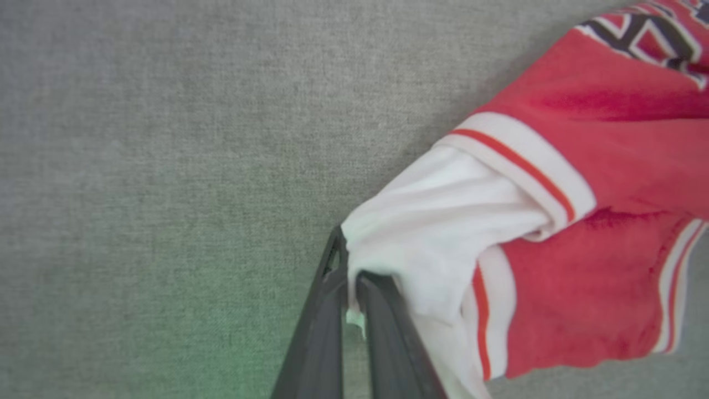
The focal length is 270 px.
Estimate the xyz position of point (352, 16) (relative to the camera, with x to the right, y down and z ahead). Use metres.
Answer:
(0.000, -0.076, 0.117)

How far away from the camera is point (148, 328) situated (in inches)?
3.70

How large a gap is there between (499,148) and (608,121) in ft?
0.18

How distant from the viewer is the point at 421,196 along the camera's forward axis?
0.08 meters

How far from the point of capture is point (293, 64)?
110 millimetres

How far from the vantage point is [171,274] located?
9.6cm

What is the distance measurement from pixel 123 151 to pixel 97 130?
0.53 inches

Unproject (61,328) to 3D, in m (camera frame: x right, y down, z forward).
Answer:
(-0.102, 0.048, 0.090)

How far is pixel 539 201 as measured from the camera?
79 mm

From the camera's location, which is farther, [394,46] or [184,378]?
[394,46]

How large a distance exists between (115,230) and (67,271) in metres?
0.02

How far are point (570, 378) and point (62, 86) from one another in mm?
239

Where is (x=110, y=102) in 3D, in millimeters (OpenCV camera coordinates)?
(-92, -35, 101)

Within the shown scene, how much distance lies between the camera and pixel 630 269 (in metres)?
0.10

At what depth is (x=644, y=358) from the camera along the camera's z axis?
11.9cm

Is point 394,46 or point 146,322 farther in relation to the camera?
point 394,46

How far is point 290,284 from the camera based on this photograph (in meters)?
0.10

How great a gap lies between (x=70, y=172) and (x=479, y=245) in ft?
0.47

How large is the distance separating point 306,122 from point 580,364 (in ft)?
0.48

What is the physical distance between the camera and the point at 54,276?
92 millimetres
